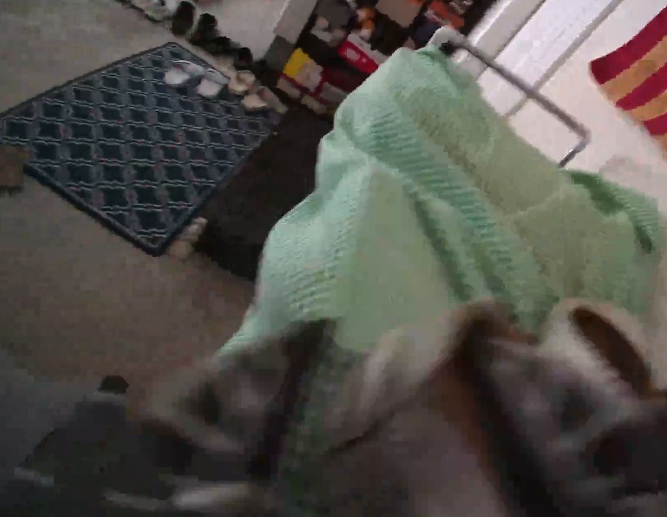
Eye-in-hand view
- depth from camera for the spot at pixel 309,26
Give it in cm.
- 195.9 centimeters.
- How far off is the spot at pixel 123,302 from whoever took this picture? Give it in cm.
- 113.2 centimeters.
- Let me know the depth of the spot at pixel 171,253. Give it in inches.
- 51.1 inches.
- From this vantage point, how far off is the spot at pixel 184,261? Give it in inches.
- 51.5 inches.
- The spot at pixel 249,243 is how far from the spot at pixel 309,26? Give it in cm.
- 133.8 centimeters.
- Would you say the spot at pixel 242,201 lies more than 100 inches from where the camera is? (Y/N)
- N.
